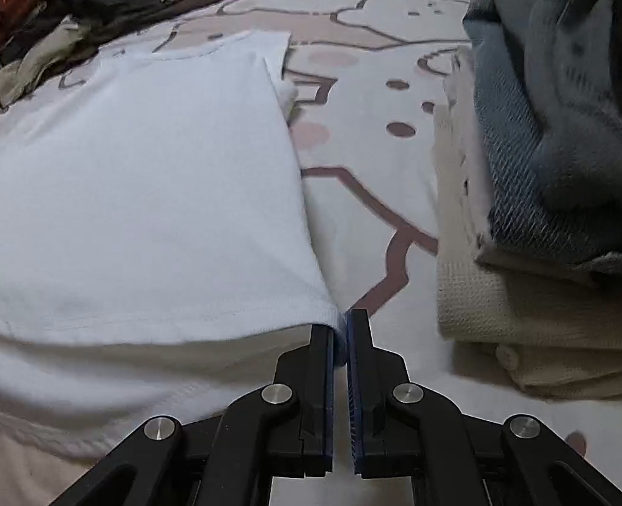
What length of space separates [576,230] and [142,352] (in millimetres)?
194

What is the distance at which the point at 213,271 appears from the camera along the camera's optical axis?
8.45 inches

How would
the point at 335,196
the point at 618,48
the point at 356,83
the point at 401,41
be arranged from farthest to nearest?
the point at 401,41 > the point at 356,83 > the point at 335,196 > the point at 618,48

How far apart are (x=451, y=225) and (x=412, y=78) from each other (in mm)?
237

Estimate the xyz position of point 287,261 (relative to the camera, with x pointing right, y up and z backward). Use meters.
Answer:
(-0.013, -0.005, -0.209)

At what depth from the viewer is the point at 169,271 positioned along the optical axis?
0.22 m

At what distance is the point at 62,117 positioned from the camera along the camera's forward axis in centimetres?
39.2

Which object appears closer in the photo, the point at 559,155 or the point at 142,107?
the point at 559,155

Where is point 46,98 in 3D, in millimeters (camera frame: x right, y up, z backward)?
(-427, 231, -454)

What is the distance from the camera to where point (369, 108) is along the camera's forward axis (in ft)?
1.06

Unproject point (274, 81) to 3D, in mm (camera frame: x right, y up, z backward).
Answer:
(-41, 177, -365)

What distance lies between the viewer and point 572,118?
0.10m

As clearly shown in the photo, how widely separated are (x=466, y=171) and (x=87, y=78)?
0.57 metres

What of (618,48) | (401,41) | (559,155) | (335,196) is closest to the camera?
(559,155)

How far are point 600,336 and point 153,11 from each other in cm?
79.0

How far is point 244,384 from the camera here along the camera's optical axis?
0.512 feet

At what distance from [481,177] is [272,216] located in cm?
12.6

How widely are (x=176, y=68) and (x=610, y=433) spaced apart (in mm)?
545

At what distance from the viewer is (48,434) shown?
0.15 m

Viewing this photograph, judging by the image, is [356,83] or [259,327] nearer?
[259,327]

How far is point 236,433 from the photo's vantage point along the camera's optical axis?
2.71 inches

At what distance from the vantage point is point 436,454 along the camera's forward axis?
0.198 ft
